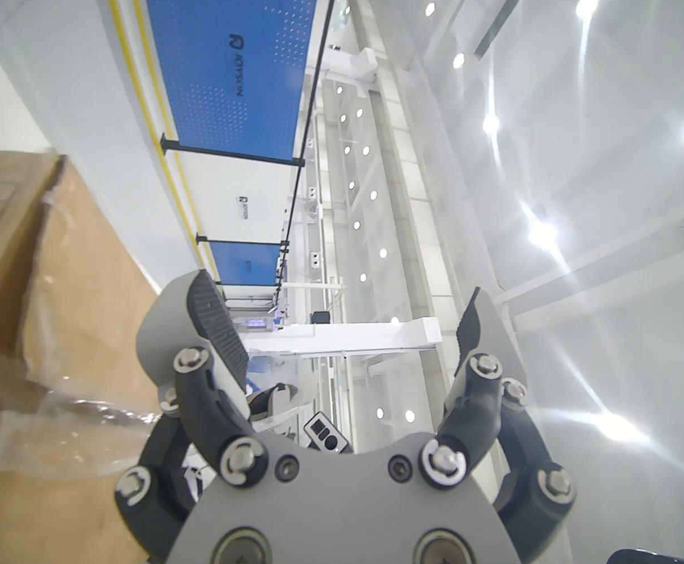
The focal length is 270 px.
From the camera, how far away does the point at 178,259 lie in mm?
2846

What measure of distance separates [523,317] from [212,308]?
540.7 centimetres

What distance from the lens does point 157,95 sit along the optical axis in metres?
1.80

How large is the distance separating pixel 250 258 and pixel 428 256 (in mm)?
3522

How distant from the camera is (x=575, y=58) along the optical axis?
128.74 inches

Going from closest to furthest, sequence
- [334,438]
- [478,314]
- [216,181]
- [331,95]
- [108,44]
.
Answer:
[478,314] → [334,438] → [108,44] → [216,181] → [331,95]

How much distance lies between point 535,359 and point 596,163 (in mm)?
2993

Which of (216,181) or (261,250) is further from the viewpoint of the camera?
(261,250)

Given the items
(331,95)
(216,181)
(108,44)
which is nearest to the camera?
(108,44)

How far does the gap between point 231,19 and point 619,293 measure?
4562 mm

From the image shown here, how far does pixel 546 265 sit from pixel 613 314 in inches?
45.71

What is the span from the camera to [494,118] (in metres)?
4.67

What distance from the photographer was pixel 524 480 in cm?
6.5

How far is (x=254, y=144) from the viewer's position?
2206 mm

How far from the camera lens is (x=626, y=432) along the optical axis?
9.150ft

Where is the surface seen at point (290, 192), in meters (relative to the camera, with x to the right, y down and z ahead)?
(-0.520, -0.919, 2.731)

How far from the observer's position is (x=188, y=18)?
141.3 centimetres

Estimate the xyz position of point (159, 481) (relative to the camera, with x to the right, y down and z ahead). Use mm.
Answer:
(-46, 51, 65)

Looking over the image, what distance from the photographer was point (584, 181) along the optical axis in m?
3.41

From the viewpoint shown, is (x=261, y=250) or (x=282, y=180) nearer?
(x=282, y=180)

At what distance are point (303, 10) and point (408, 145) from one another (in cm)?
548.3

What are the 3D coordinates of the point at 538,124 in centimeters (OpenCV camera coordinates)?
(305.9, -246.9, 395.1)

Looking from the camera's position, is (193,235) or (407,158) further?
(407,158)
